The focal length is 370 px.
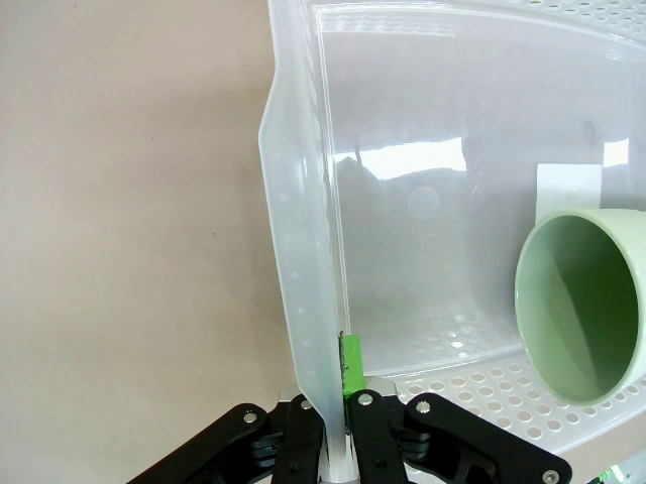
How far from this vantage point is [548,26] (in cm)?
13.2

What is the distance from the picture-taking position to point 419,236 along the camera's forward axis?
0.559ft

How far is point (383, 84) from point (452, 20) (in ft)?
0.155

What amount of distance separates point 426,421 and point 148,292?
0.147m

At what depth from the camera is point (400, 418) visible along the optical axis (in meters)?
0.093

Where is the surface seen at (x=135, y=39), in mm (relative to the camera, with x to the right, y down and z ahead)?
(-86, -95, 133)

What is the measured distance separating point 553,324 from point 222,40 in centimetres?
21.4

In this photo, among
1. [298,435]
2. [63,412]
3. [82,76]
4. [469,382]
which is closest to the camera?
[298,435]

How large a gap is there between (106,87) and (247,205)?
91mm

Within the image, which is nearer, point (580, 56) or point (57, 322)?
point (580, 56)

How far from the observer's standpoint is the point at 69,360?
7.36 inches

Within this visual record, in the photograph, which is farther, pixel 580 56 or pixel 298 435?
pixel 580 56

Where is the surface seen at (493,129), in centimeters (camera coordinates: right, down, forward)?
(7.9, -5.5, 15.2)

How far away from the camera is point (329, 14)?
0.136 meters

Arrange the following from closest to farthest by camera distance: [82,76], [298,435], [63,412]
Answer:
[298,435], [82,76], [63,412]

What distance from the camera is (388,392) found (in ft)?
0.350

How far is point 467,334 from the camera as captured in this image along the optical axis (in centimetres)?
19.0

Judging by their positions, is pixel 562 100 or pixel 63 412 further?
pixel 63 412

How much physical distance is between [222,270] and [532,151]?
0.531ft

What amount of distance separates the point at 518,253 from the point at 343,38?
0.456 ft

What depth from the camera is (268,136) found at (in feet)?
0.252

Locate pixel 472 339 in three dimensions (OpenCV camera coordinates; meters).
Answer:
(0.084, 0.052, 0.189)

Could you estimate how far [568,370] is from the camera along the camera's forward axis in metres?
0.150
